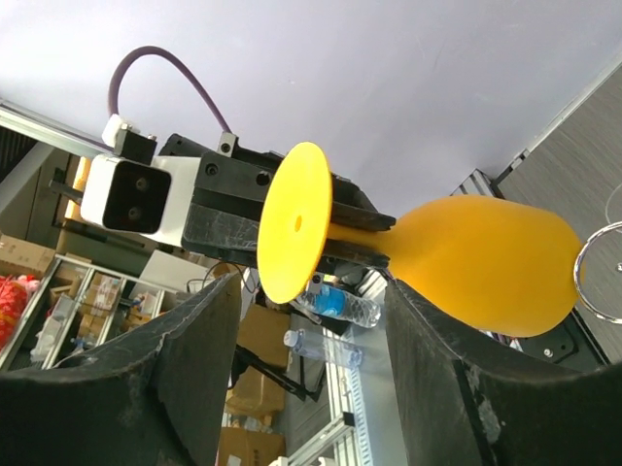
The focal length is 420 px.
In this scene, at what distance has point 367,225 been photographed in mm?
202

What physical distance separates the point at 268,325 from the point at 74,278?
193.9 centimetres

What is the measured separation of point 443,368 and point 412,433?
35mm

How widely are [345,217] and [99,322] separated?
3937 millimetres

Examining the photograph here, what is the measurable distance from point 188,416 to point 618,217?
2.104ft

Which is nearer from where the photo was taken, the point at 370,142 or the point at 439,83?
the point at 439,83

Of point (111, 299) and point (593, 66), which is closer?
point (593, 66)

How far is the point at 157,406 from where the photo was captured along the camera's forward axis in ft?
0.237

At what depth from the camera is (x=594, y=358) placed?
20.30 inches

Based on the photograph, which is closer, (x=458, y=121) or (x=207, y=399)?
(x=207, y=399)

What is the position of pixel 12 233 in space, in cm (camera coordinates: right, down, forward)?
(-273.6, 0.5, 386.1)

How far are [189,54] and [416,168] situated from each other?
0.462 m

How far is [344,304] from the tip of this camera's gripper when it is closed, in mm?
774

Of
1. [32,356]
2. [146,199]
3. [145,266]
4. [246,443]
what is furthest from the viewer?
[145,266]

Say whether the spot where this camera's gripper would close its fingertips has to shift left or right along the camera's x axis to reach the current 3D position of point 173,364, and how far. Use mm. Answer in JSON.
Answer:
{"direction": "left", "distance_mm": 26}

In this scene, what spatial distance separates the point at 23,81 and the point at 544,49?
2.786 ft

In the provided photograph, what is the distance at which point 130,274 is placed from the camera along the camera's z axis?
3961 millimetres

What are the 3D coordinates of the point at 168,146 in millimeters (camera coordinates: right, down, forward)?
(-109, -67, 323)

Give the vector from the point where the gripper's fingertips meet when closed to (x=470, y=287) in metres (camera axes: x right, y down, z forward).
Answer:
(0.082, 0.011, 0.063)

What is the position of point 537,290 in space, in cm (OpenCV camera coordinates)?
(12.0, 3.1, 21.9)

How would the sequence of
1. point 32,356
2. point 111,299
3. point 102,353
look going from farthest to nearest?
point 111,299 > point 32,356 > point 102,353

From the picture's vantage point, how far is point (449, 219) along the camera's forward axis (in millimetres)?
217

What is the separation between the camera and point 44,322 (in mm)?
3474

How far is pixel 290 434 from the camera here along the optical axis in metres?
2.708

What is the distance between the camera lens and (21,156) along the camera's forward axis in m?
4.122

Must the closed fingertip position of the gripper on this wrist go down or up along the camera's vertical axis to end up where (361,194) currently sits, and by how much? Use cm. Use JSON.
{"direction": "up", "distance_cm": 4.1}

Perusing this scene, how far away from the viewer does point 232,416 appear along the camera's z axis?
2.876 meters
